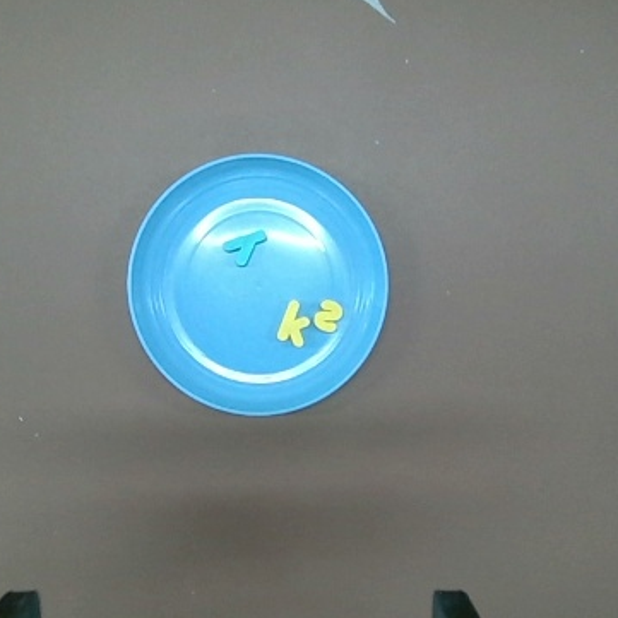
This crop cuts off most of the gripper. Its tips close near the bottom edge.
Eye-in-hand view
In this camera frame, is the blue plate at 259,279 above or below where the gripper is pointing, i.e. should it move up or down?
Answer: The gripper should go up.
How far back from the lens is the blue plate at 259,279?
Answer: Somewhere near 52.1 cm.
